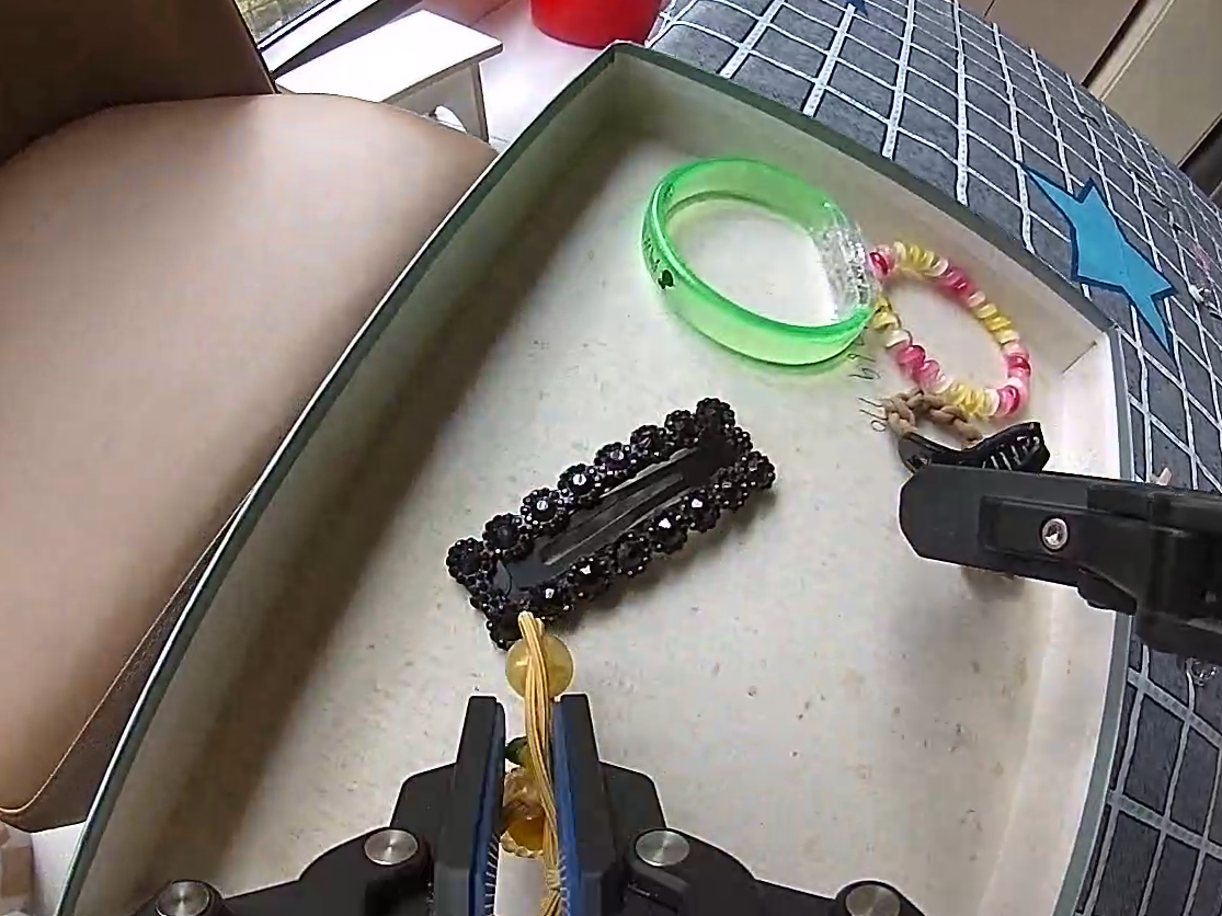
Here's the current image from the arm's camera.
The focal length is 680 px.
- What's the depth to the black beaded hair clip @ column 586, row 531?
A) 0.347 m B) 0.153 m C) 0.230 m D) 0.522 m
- B)
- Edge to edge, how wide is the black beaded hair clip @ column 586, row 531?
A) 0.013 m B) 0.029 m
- B)
